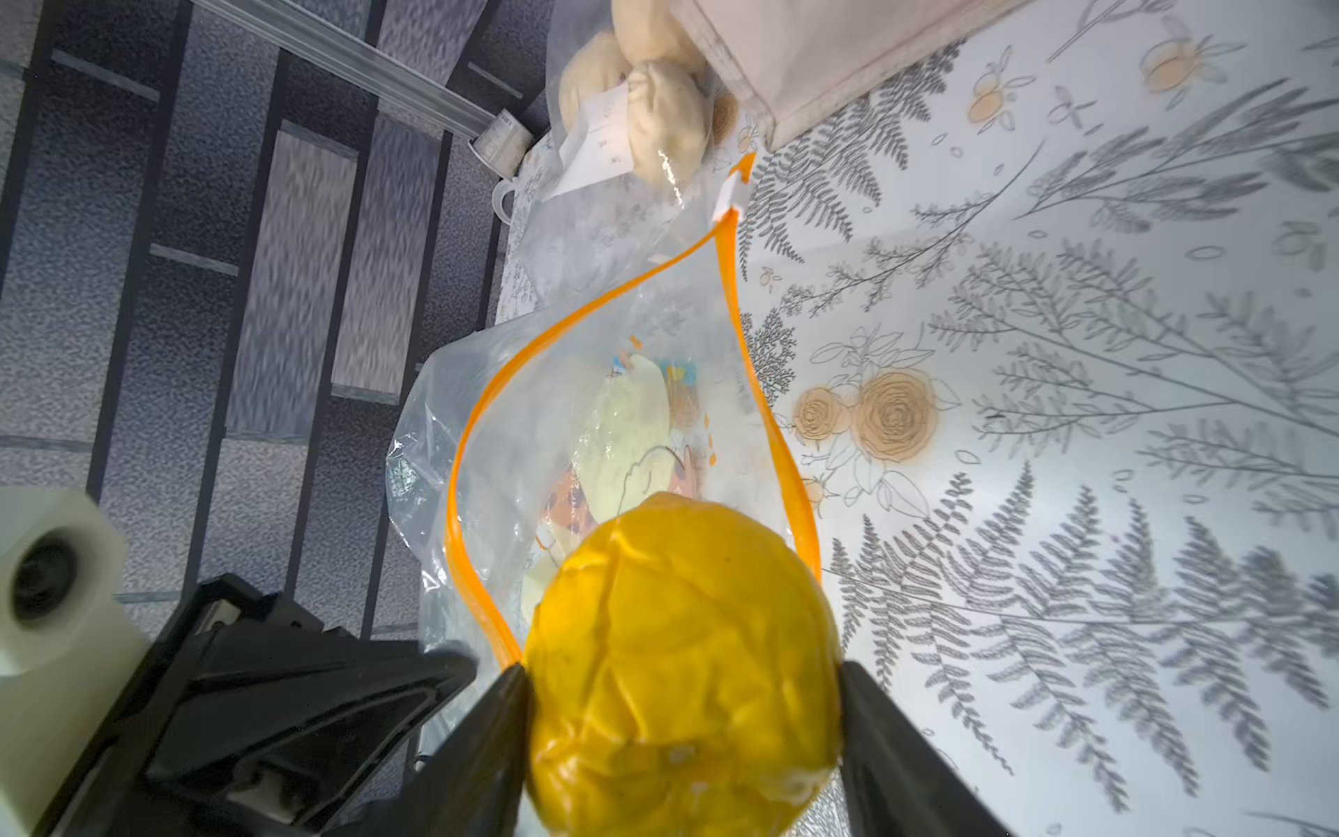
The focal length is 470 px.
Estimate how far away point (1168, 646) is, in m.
0.141
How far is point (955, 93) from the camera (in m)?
0.213
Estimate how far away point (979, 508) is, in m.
0.184
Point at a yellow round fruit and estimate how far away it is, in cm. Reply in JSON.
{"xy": [681, 649], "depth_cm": 7.7}
